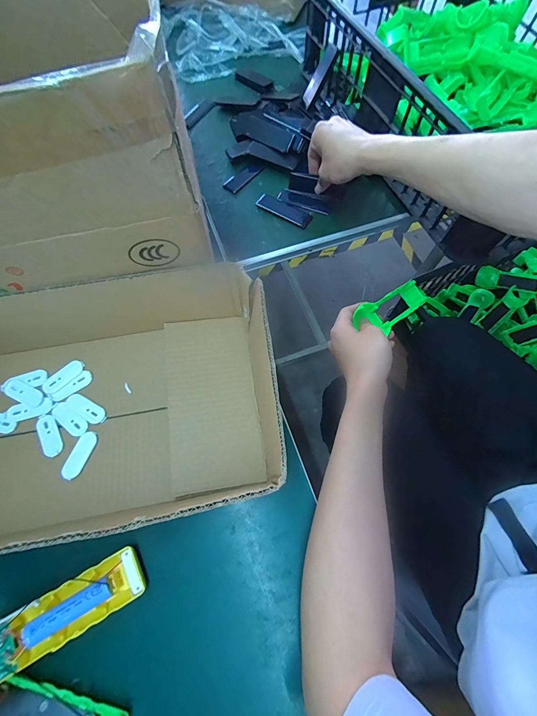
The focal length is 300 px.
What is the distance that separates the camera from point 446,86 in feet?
1.888

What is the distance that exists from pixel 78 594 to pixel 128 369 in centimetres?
21.6

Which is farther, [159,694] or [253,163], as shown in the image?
[253,163]

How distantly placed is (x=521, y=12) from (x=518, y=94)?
0.655 ft

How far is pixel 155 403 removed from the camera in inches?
13.78

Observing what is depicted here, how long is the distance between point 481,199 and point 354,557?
0.356m

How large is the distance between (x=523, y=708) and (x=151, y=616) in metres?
0.285

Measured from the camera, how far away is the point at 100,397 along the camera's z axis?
1.155 feet

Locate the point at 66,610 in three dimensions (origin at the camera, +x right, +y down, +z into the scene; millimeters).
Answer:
(-168, 210, 251)

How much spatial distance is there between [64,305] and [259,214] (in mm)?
330

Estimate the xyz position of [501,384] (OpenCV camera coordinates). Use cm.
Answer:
(37.0, 4.2, 47.8)

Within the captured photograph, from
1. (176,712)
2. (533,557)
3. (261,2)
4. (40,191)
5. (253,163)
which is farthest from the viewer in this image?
(261,2)

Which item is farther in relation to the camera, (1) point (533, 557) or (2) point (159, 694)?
(1) point (533, 557)

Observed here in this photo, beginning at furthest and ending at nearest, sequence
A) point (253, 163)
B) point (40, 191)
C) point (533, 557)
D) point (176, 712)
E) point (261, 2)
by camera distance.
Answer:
1. point (261, 2)
2. point (253, 163)
3. point (533, 557)
4. point (176, 712)
5. point (40, 191)

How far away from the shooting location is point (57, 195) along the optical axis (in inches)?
8.50

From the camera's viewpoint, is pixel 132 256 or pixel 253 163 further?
pixel 253 163

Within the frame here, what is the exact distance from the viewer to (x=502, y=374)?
482 mm

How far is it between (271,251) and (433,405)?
379 millimetres

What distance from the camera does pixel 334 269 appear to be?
4.423 feet

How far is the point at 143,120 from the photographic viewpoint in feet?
0.619

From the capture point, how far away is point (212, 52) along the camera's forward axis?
2.206 feet

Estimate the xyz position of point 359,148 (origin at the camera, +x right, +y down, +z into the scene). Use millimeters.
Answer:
(113, -259, 373)

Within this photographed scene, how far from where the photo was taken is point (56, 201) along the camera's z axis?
220 mm
